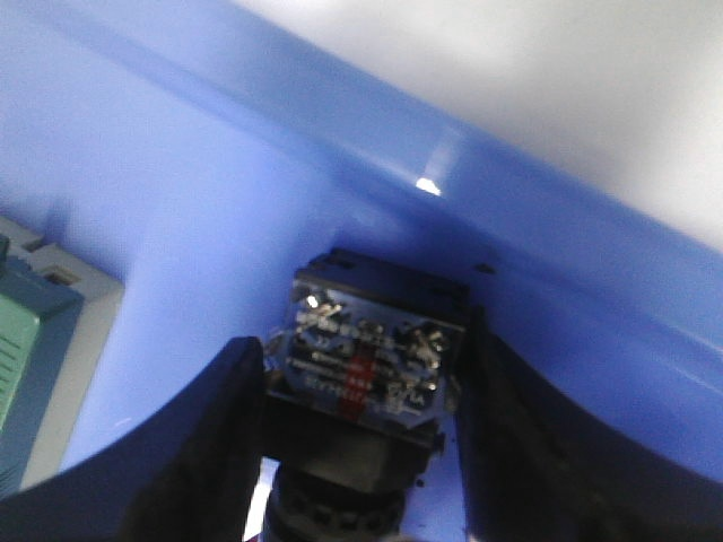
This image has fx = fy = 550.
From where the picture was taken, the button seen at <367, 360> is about 10.6 centimetres away.
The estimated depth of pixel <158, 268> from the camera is 14.0 centimetres.
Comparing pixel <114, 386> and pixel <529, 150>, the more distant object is pixel <114, 386>.
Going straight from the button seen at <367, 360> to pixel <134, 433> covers 4.3 centimetres.
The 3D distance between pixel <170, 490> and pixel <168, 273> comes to 7.7 centimetres.
